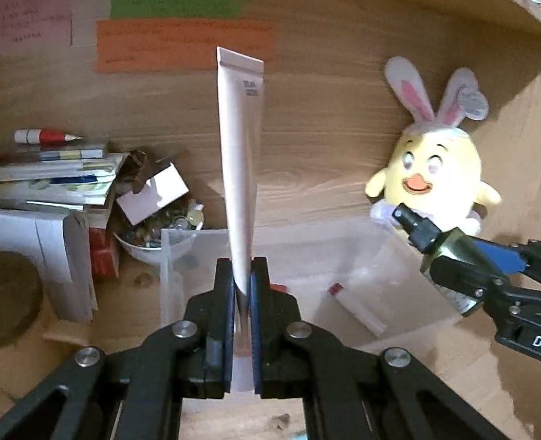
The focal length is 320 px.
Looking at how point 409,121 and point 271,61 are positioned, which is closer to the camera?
point 271,61

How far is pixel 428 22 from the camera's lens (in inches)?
14.86

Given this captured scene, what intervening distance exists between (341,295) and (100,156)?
0.307m

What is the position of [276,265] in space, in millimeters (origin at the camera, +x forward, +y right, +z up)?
(358, 7, -52)

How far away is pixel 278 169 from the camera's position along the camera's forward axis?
44.1 centimetres

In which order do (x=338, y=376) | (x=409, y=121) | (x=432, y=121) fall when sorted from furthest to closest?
(x=409, y=121), (x=432, y=121), (x=338, y=376)

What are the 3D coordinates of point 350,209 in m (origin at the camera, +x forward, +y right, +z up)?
(0.532, 0.137, 0.017)

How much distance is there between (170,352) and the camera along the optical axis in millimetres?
72

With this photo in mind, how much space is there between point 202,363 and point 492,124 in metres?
0.505

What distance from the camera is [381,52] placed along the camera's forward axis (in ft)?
1.268

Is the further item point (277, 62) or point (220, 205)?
point (220, 205)

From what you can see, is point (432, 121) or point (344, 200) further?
point (344, 200)

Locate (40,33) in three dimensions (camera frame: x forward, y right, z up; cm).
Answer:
(22.9, -24.7, 19.7)

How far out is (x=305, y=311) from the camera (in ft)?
1.105

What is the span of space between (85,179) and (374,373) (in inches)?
10.59

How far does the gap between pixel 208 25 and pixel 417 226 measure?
0.966 feet

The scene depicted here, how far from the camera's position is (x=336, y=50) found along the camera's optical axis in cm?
36.6

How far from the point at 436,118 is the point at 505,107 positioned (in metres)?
0.119

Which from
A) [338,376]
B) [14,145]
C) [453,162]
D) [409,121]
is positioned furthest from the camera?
[409,121]

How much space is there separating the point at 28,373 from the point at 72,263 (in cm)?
10.4

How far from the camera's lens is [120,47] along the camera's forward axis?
0.278 metres

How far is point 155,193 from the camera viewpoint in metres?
0.314

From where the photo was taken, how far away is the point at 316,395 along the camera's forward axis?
0.202 ft
